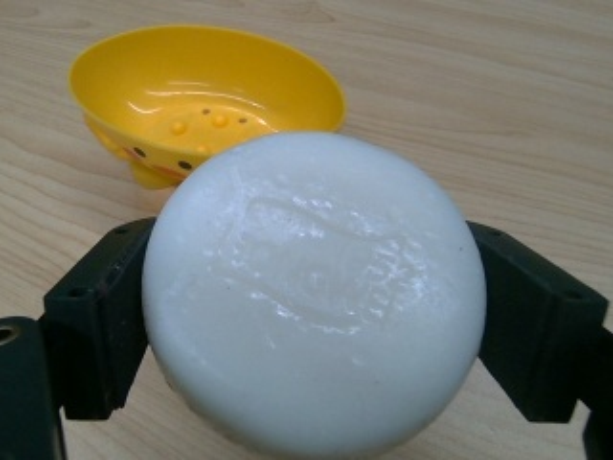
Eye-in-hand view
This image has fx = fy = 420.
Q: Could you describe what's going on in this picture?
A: A dark two-jawed gripper is holding a rounded white object that looks like a bar of soap. Behind it, a small bowl-like dish with raised bumps inside sits on a surface with a light wood grain.
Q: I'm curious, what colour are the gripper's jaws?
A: The gripper's jaws are black.
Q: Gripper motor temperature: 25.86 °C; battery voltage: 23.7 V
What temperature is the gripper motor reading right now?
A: 25.86 °C
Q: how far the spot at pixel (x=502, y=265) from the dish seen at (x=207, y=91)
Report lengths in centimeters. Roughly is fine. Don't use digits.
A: Seventeen centimetres
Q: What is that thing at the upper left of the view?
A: A small oval dish, perhaps for soap
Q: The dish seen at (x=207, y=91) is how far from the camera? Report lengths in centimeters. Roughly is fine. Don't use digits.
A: Twenty-one centimetres
